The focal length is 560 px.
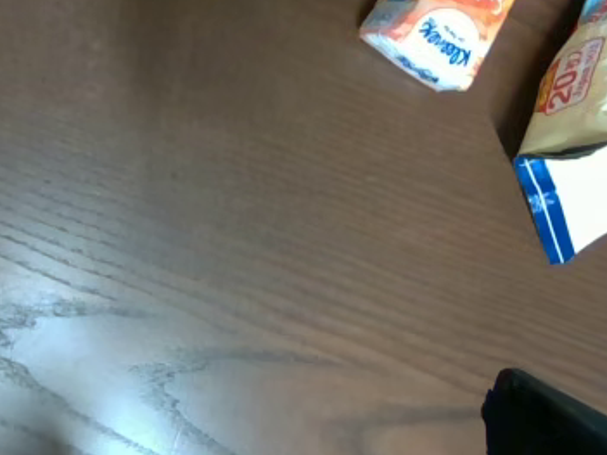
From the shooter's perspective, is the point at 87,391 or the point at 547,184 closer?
the point at 87,391

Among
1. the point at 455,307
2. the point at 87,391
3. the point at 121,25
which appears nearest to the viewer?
the point at 121,25

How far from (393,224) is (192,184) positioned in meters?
0.108

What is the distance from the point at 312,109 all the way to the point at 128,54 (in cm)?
9.3

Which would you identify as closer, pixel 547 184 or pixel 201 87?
pixel 201 87

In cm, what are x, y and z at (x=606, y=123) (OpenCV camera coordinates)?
(13.5, -4.8, 27.6)

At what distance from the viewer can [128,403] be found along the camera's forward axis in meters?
0.282

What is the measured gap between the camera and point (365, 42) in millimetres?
284

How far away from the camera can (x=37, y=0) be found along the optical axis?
0.766ft

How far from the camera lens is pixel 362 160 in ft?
0.969

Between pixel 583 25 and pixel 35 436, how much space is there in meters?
0.341

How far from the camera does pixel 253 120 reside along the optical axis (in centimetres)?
27.4

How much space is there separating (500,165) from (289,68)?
0.128 metres

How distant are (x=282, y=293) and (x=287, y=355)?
35 mm

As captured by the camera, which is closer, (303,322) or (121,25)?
(121,25)

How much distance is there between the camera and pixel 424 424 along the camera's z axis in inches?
13.29

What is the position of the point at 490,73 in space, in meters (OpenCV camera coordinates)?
(0.096, -0.081, 0.309)

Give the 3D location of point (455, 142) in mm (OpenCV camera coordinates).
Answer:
(78, -45, 310)

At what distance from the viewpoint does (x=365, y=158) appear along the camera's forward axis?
11.65 inches

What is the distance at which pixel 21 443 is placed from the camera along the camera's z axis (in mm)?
269

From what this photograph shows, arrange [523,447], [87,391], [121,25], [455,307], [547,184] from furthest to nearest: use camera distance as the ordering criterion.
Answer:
1. [455,307]
2. [547,184]
3. [87,391]
4. [121,25]
5. [523,447]

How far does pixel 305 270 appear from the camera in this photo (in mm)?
297

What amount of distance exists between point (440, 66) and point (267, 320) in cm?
15.0
